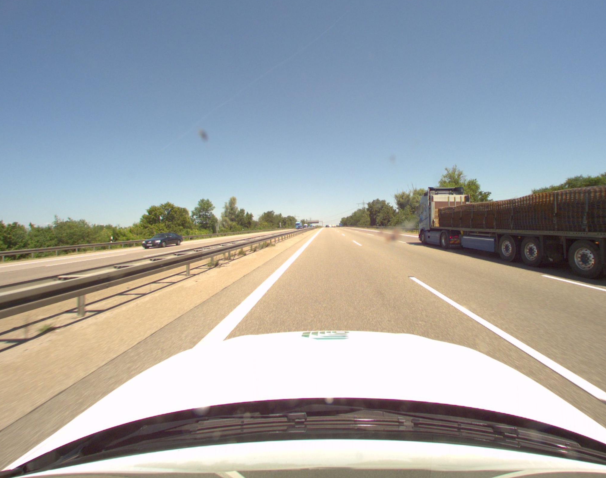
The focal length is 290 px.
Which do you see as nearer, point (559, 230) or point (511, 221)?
point (559, 230)

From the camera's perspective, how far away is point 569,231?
307 inches

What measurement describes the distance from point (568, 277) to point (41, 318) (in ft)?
38.5

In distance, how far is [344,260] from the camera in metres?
12.1

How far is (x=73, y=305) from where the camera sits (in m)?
6.34

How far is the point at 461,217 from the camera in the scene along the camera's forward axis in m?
14.4

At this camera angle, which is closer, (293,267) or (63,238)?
(293,267)

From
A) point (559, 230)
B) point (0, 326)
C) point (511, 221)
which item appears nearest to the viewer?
point (0, 326)

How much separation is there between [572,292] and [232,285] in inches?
303

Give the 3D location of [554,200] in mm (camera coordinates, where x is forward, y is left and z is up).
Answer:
(8395, -7701, 1147)

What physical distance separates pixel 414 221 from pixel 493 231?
1710 inches

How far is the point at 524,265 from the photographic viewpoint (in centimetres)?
947

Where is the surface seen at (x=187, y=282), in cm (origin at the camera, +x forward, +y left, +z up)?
(812, 306, -114)

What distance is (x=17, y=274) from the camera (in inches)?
514

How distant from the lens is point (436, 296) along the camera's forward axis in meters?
5.87

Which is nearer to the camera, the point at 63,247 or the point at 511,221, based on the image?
the point at 511,221

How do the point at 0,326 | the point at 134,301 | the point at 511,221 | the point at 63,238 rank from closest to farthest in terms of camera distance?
the point at 0,326 < the point at 134,301 < the point at 511,221 < the point at 63,238

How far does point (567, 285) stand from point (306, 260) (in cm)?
826

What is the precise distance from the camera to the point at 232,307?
551 centimetres

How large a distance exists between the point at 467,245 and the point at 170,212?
4975cm

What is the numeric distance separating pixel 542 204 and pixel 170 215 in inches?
2116

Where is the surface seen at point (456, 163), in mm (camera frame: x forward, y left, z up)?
(56920, -31462, 15150)

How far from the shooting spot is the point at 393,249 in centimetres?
1629
